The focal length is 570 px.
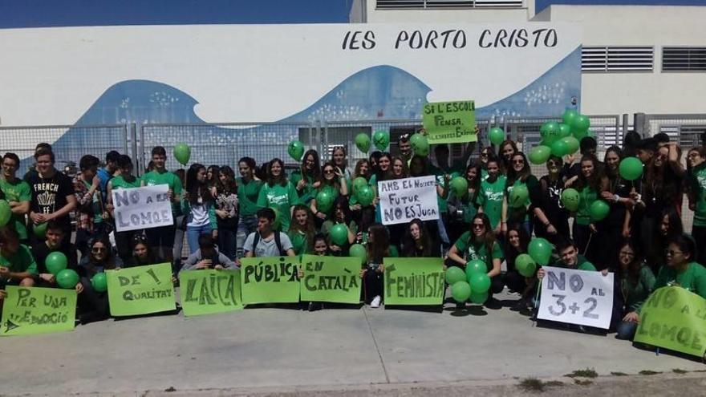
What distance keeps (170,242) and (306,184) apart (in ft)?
6.54

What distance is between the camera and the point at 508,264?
6.54m

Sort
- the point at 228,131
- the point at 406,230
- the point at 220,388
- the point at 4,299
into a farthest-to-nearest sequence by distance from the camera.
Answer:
the point at 228,131, the point at 406,230, the point at 4,299, the point at 220,388

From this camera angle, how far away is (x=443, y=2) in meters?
22.4

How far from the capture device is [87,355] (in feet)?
16.7

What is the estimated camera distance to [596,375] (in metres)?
4.46

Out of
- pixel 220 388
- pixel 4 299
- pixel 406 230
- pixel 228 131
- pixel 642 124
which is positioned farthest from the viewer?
pixel 228 131

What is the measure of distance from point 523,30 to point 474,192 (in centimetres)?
1221

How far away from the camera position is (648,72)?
69.4 ft

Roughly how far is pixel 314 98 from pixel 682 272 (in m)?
13.1

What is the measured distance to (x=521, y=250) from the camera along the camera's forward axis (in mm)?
6301

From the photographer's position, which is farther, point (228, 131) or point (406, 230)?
point (228, 131)

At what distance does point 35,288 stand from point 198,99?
11.7m

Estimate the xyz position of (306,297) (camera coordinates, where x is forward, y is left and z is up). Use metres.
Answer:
(6.45, 0.53, -1.12)

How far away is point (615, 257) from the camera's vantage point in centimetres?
599

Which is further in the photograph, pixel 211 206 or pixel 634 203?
pixel 211 206

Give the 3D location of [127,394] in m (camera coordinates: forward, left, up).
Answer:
(4.24, 1.67, -1.46)

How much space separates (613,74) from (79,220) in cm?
1956

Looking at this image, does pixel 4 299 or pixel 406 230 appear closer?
pixel 4 299

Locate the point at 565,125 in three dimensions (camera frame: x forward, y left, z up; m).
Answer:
(7.20, -2.68, 0.92)

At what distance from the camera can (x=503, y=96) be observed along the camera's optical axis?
17484 mm

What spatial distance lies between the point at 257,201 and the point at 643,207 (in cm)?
448

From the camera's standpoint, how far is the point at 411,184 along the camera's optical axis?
22.3 feet
